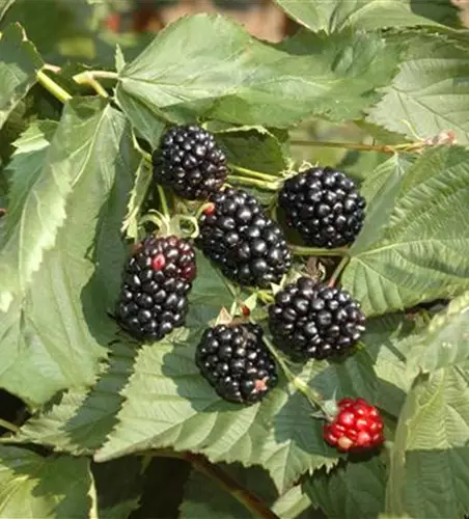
(1) How long would the green leaf at x=251, y=76 be if I held it up to a ruler?
Solution: Estimated 7.2 centimetres.
(2) What's your best estimate of how long the blackberry at x=156, y=288 is?
Solution: I'd put the blackberry at x=156, y=288 at 2.7 centimetres.
(3) How long is the berry stalk at x=296, y=380?
Solution: That's around 2.5 centimetres.
(4) Tell me how far it is between the green leaf at x=251, y=76 and the berry stalk at x=296, y=380.
Solution: approx 8.4 centimetres
(5) Jaw opening for the berry stalk at x=296, y=380?
Solution: My estimate is 0.2 centimetres.
(6) Planning a pinch grasp on the blackberry at x=156, y=288: how wide is it?
Solution: 1.7 centimetres wide.
